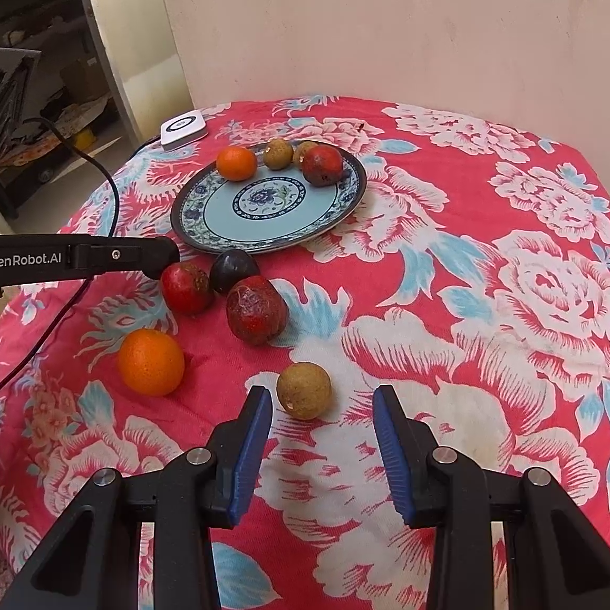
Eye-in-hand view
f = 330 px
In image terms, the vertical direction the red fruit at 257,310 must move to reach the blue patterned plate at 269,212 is up.
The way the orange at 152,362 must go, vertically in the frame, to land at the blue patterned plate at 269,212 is up.
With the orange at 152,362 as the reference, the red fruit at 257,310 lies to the right in the picture.
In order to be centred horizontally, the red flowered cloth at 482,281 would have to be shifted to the left.
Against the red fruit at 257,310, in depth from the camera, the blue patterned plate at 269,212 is farther.
